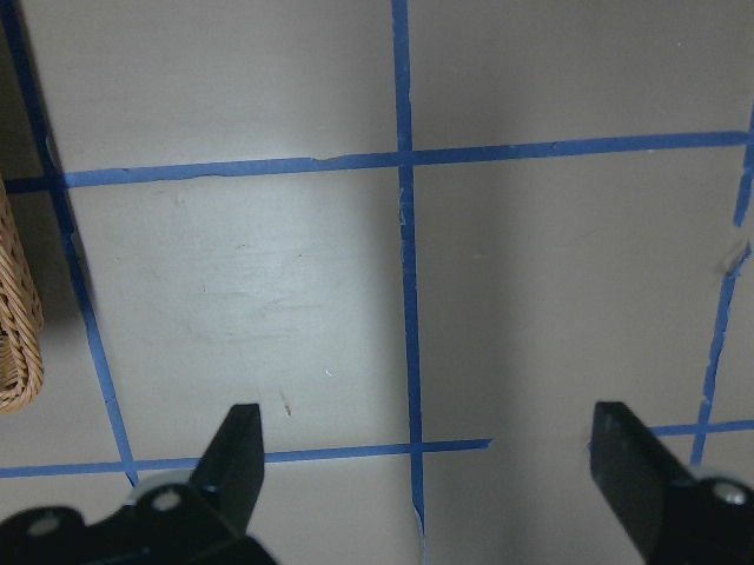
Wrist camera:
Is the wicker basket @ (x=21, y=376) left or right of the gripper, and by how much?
It's 24.5 cm to the left.

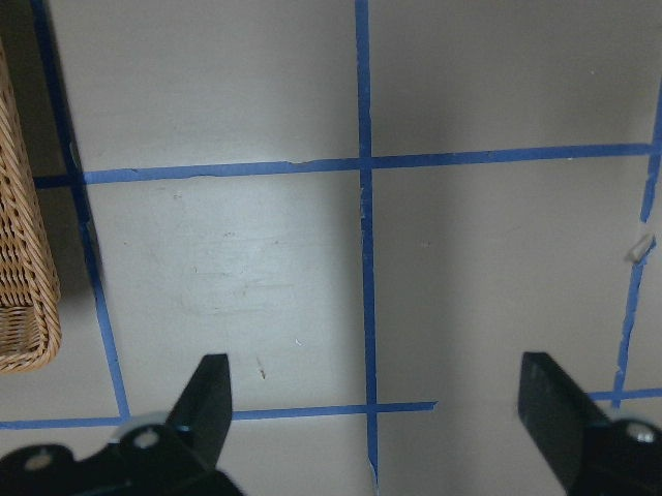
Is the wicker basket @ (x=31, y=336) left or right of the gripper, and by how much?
It's 25.9 cm to the left.

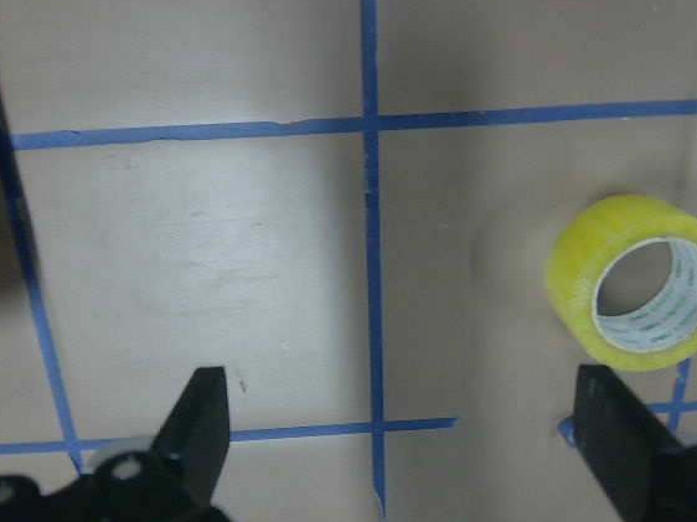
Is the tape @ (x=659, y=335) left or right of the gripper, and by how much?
It's 19.2 cm to the right.

